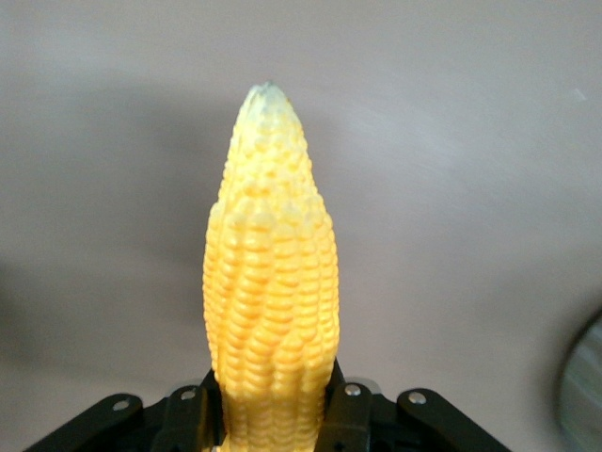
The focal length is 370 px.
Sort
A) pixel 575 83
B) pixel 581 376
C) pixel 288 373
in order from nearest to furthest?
pixel 288 373 → pixel 575 83 → pixel 581 376

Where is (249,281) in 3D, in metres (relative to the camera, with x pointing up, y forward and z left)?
(-0.015, 0.100, 0.015)

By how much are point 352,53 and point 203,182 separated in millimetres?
153

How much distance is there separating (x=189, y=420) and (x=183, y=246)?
0.229 m

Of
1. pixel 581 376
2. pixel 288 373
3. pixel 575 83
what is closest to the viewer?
pixel 288 373

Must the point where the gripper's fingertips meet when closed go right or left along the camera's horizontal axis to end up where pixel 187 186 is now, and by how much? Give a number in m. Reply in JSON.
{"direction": "left", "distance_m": 0.084}

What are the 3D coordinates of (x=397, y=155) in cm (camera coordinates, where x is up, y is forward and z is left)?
(5.7, 29.0, -7.5)

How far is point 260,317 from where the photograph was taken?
4.07 inches

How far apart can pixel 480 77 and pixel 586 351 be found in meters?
0.248

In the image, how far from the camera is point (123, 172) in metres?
0.298

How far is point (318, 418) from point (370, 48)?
25.1 centimetres

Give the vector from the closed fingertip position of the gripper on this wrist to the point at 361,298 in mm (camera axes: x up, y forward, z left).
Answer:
(-3, 158, -62)

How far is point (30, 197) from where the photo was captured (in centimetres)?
30.5

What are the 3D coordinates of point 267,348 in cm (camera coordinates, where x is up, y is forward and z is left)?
(-3.5, 10.6, 1.0)

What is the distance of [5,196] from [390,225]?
326mm

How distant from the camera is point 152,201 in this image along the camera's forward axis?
30.4 centimetres

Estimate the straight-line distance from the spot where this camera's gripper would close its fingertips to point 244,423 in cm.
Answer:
4.7

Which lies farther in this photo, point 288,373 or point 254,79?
point 254,79

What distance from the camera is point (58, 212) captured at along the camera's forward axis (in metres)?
0.308

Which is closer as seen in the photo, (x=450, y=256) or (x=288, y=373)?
(x=288, y=373)

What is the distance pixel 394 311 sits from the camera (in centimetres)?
32.4

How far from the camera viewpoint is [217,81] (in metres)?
0.278

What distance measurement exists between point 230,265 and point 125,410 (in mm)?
54

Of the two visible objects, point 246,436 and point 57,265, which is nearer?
point 246,436

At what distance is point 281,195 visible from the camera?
0.100 metres

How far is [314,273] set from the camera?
0.341 ft

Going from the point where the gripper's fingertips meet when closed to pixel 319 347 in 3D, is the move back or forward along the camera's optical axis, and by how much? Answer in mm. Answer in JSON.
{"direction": "back", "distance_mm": 53}
